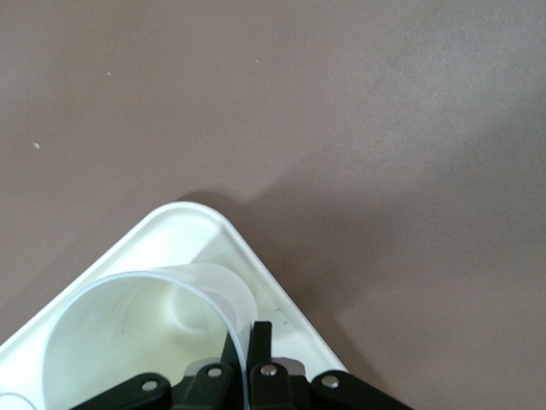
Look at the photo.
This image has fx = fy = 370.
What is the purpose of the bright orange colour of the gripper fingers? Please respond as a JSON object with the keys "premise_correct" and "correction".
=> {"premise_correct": false, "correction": "The gripper fingers are black, not bright orange."}
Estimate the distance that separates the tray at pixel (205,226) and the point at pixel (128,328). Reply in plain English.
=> A string stretched from the tray at pixel (205,226) to the point at pixel (128,328) would measure 65 mm.
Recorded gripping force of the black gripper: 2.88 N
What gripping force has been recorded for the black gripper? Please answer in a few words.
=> 2.88 N
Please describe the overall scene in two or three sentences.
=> A white tray with rounded corners lies on a plain brownish-grey surface, with a white, open, cup-like container positioned over it. Black gripper fingers with metallic screws are visible at the bottom edge, beside the container's wall. The remainder of the surface is largely empty apart from a few tiny pale specks.
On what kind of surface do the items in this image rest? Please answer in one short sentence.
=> They rest on a plain, smooth brownish-grey surface.
